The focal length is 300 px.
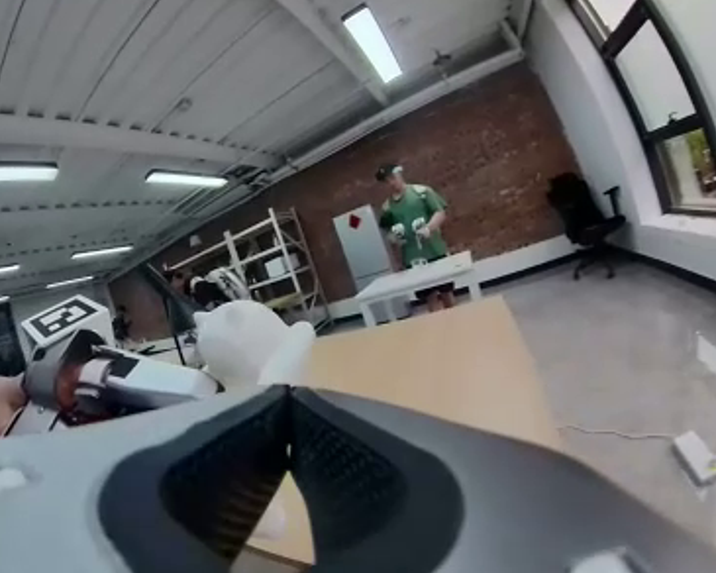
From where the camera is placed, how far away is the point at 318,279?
458.2 cm

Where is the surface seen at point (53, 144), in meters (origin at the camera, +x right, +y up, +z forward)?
(-2.270, 1.035, 1.371)

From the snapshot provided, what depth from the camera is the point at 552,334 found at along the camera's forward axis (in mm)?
2116

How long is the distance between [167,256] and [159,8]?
15.361ft

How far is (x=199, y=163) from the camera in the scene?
3.36 meters

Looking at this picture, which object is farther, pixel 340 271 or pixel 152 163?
pixel 340 271

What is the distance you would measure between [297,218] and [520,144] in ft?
10.44

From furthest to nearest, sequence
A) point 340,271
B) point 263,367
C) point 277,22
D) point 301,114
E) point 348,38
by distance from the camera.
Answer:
point 340,271
point 301,114
point 348,38
point 277,22
point 263,367

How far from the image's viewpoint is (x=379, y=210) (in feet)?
12.57

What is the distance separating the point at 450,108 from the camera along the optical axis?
339.7cm

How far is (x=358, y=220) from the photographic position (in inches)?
140.41

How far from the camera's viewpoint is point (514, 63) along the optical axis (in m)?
2.98

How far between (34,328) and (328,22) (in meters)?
2.65

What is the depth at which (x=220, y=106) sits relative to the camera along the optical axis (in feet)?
7.76

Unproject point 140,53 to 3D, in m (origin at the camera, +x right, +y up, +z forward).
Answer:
(-1.391, 1.546, 1.283)

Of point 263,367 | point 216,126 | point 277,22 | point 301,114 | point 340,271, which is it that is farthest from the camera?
point 340,271

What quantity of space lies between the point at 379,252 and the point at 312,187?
154.7cm

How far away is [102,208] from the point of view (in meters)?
3.12

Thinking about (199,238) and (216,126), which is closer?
(216,126)

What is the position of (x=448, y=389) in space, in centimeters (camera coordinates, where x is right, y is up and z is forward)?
(19.8, -22.3, 65.8)

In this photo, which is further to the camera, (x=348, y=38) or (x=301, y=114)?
(x=301, y=114)

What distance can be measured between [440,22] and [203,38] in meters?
2.25

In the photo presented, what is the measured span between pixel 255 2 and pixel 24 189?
300.1 centimetres
